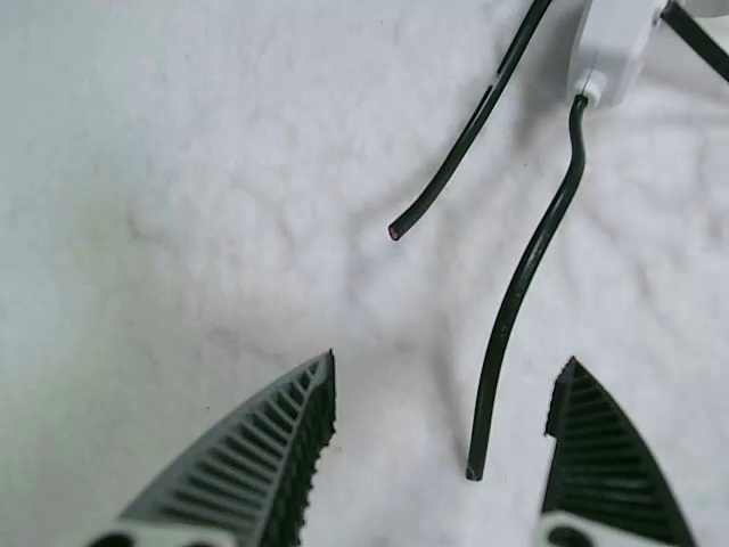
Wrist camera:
Of the socket near 615,40 and pixel 321,75, the one farther from the camera is pixel 321,75.
The z-distance from the camera to pixel 612,186 is 0.15 meters.
A straight line from the socket near 615,40 to pixel 215,406 would be 0.15 meters long.
The image puts pixel 589,423 at a depth of 0.10 meters.
Measured from the camera, pixel 551,325 is 0.15 meters away.
